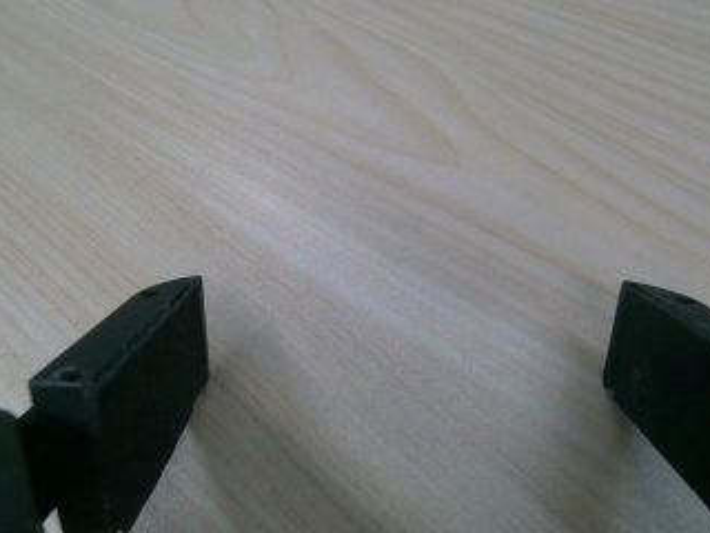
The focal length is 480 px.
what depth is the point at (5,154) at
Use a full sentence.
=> From the lens, the point at (5,154) is about 0.131 m away.
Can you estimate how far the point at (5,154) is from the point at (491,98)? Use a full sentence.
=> The real-world distance between the point at (491,98) and the point at (5,154) is approximately 0.136 m.
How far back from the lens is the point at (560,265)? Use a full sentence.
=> The range from the camera to the point at (560,265) is 0.114 m.
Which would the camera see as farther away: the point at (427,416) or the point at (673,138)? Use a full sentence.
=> Depth comparison of the point at (427,416) and the point at (673,138): the farther is the point at (673,138).
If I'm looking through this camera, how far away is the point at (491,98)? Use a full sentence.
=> The camera's distance to the point at (491,98) comes out to 0.140 m.
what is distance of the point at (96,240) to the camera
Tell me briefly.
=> The point at (96,240) sits 0.118 m from the camera.
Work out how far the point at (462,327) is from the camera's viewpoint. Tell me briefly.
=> The point at (462,327) sits 0.107 m from the camera.
